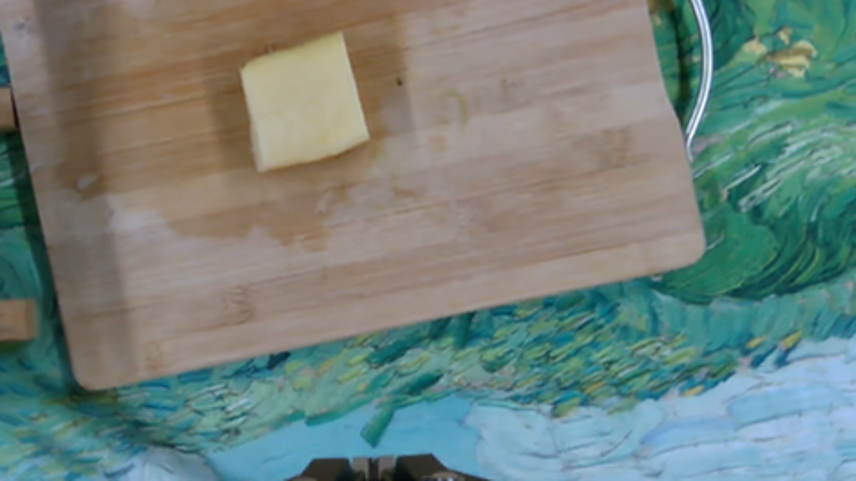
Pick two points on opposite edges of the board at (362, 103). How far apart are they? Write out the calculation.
True span ~ 33.2 cm
Endpoints: (32, 173), (652, 43)
Span in pixels = sqrt((652 - 32)**2 + (173 - 43)**2) = 633 px
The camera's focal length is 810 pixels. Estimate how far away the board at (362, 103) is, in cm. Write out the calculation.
Distance = focal length * true span / span in pixels = 810 * 33.2 / 633 = 42.5 cm
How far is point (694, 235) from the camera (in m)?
0.426
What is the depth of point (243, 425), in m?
0.448
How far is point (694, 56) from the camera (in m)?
0.440
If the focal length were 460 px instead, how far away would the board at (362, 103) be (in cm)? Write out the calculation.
Distance = focal length * true span / span in pixels = 460 * 33.2 / 633 = 24.1 cm
